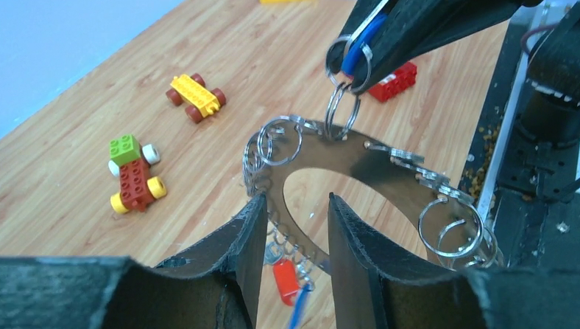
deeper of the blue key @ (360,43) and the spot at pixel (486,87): spot at pixel (486,87)
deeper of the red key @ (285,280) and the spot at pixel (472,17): red key @ (285,280)
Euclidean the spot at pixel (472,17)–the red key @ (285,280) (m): 0.276
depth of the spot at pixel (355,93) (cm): 11.1
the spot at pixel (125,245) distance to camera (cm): 38.7
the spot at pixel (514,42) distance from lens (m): 0.493
